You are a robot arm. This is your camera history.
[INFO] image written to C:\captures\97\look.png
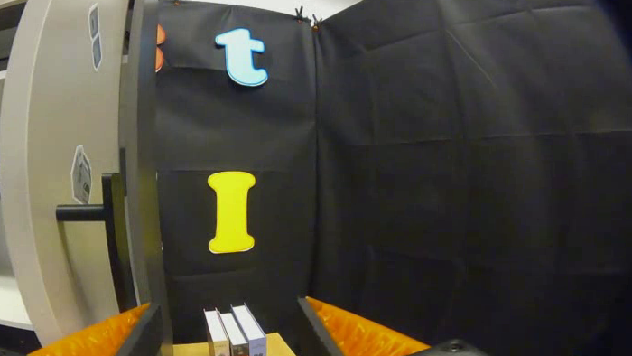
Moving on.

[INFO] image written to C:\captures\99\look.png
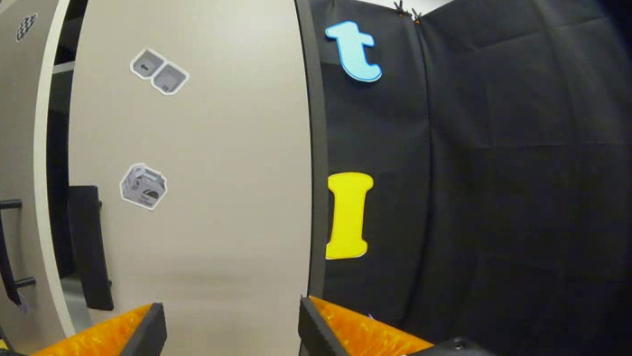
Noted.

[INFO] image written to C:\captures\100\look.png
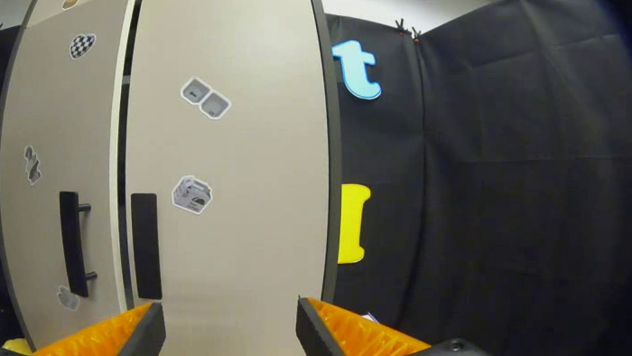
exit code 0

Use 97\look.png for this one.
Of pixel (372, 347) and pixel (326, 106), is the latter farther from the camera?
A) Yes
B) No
A)
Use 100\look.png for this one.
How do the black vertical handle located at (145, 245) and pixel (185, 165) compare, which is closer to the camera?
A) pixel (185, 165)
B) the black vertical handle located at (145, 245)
B)
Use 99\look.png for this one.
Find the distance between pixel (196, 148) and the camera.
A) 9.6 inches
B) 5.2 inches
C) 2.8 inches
A)
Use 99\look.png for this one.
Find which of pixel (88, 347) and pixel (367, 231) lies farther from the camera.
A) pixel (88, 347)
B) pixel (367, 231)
B)
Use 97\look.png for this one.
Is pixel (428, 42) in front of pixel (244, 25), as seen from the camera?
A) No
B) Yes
B)
